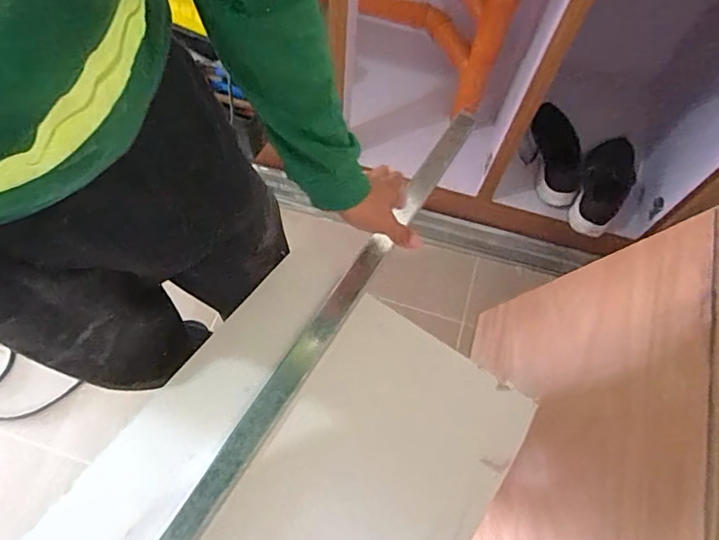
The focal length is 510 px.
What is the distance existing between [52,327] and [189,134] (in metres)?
0.263

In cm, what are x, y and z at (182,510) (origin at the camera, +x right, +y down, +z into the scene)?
(-19.4, 26.4, 53.2)

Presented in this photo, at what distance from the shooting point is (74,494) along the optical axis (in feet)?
1.734

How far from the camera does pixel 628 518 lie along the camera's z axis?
0.650 meters

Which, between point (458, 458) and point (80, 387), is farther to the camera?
point (80, 387)

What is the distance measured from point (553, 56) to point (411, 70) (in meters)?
0.505

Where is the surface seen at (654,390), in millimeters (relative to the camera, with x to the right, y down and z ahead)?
(407, 168, 726)

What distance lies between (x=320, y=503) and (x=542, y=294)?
68.5cm

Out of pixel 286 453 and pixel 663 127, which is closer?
pixel 286 453

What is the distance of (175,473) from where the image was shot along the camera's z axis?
1.842 ft

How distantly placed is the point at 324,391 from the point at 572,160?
95.1 centimetres

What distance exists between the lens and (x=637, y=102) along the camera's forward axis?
53.00 inches

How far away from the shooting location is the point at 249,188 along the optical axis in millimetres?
612

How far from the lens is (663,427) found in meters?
0.680

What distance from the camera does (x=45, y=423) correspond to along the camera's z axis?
1094 millimetres

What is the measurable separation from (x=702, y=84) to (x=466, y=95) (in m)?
0.501

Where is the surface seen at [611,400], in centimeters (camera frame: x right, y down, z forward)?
(38.0, 19.8, 78.8)

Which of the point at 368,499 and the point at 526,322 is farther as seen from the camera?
the point at 526,322

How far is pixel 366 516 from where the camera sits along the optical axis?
1.832 feet

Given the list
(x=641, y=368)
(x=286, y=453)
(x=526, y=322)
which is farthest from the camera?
(x=526, y=322)

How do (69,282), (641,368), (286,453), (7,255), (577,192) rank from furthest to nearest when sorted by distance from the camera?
(577,192)
(641,368)
(286,453)
(69,282)
(7,255)

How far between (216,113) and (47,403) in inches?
36.25

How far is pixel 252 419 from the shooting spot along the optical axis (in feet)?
1.935
